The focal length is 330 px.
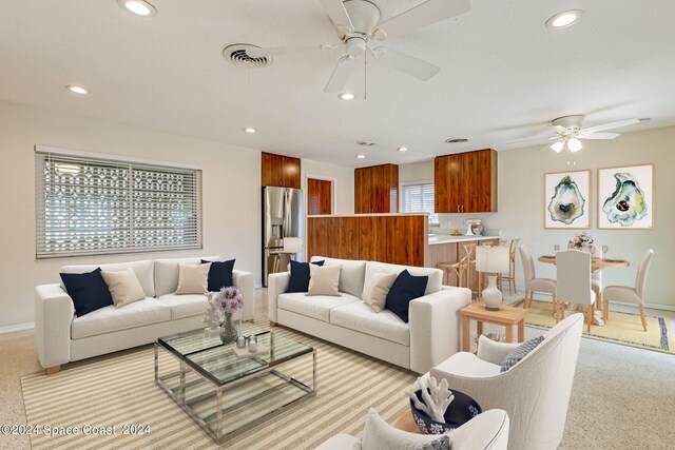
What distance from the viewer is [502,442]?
2.55 feet

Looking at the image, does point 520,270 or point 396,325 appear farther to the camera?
point 520,270

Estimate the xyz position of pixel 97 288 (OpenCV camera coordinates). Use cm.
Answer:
(-231, 61, 315)

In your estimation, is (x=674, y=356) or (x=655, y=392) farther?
(x=674, y=356)

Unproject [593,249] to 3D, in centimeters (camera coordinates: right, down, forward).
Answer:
(342, 32, 437)

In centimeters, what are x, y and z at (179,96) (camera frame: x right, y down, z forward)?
(-167, -136, 346)

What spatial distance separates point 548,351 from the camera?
52.2 inches

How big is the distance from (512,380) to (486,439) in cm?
71

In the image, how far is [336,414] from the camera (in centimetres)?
218

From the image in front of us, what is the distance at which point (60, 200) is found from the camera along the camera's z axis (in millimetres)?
4098

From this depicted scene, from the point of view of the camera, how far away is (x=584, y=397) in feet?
7.86

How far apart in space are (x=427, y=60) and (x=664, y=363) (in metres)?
3.45

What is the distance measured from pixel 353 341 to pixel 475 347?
1199 mm

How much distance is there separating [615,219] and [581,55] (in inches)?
146

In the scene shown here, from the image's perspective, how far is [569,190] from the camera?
18.2 feet

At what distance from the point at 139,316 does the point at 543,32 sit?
412 centimetres

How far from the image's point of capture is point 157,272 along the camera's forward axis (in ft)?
12.4

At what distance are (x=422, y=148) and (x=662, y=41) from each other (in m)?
3.70

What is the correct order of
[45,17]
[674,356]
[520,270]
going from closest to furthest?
[45,17]
[674,356]
[520,270]

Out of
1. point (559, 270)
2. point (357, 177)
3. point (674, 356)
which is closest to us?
point (674, 356)

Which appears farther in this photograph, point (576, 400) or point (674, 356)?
point (674, 356)

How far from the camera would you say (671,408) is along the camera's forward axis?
7.48ft

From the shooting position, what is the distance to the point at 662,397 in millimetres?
2412
